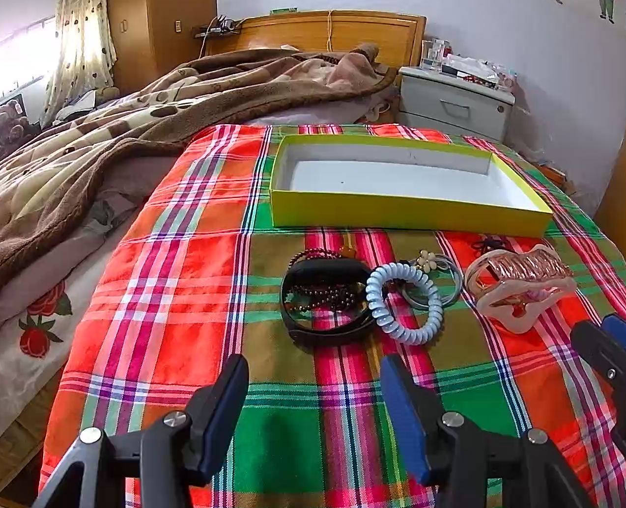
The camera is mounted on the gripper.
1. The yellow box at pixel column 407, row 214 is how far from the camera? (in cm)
24.1
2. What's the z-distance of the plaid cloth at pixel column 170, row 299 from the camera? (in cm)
18.8
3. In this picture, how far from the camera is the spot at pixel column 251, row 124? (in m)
0.587
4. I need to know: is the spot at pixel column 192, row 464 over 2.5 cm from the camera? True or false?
True
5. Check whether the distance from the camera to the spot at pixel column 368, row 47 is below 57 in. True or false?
True
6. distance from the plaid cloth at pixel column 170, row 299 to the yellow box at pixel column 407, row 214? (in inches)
7.6
